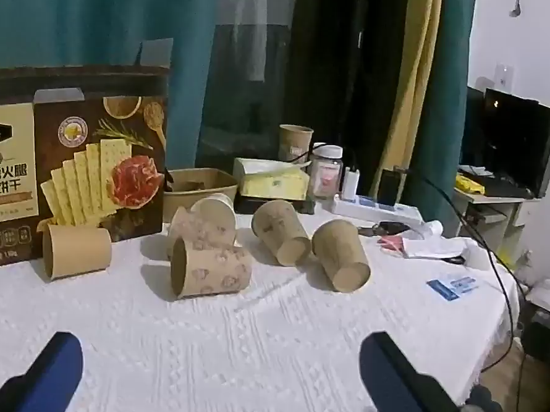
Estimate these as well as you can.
[INFO] width of the plain cup seen at 338,248 in scene: 6.0 cm
[INFO] the cracker box seen at 33,148 depth: 43.1 cm
[INFO] the plain cup seen at 338,248 observed depth: 48.7 cm
[INFO] line length the plain cup seen at 338,248 to the cracker box seen at 33,148: 41.8 cm
